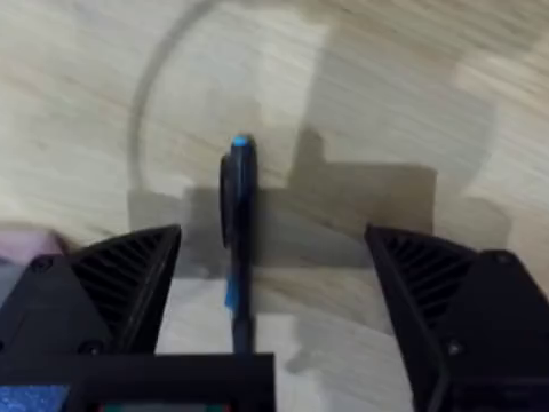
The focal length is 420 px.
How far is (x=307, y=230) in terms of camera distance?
0.689ft

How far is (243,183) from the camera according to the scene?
194mm

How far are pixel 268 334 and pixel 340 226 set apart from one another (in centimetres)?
7.7

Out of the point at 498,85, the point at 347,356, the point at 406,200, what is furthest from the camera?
the point at 347,356

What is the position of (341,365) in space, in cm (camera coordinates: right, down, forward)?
(3.8, 9.0, 23.8)

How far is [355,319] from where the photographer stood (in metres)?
0.23

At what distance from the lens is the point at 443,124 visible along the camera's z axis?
0.19 m

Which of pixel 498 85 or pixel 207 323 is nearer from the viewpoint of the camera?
pixel 498 85

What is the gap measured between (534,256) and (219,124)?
0.17 m

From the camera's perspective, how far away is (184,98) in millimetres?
191

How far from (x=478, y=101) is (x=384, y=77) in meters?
0.04

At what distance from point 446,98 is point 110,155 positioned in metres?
0.16

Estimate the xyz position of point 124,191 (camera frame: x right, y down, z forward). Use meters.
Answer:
(-0.076, -0.007, 0.211)

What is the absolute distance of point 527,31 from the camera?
0.556ft

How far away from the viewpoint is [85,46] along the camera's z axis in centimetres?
18.7

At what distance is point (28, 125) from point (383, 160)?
0.566ft

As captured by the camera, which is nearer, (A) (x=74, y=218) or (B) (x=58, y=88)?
(B) (x=58, y=88)

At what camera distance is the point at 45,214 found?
220mm

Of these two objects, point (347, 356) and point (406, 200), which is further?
point (347, 356)

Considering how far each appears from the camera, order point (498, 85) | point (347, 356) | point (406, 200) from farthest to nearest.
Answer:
point (347, 356), point (406, 200), point (498, 85)

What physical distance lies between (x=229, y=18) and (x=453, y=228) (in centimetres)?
14.2

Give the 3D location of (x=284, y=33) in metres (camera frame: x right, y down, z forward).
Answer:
(0.004, -0.074, 0.178)

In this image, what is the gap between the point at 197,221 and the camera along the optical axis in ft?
0.70
